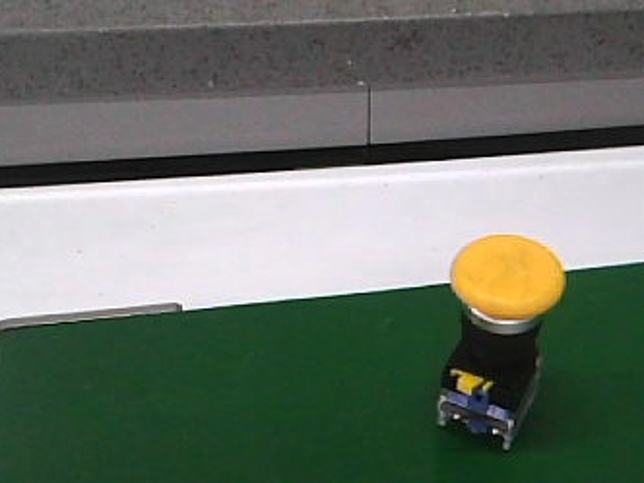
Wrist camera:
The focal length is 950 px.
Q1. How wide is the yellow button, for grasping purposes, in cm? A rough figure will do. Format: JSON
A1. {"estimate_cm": 4}

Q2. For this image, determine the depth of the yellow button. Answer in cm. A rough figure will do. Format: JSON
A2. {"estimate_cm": 31}

